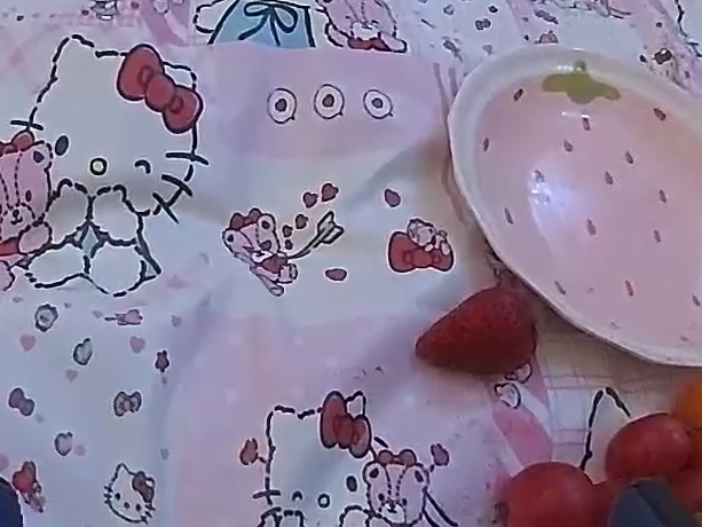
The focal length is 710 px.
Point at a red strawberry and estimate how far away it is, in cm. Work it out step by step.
Pixel: (489, 333)
Endpoints: (432, 362), (531, 313)
Size in the image = √((531 - 432)² + (362 - 313)²) = 110 px
True size ≈ 4.3 cm
Depth = focal length × true size / size in the image = 710 × 4.3 / 110 = 27.8 cm
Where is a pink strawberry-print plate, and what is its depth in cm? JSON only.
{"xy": [604, 183], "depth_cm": 34.9}
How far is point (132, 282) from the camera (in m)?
0.264
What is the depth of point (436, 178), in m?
0.317
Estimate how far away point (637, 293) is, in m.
0.314
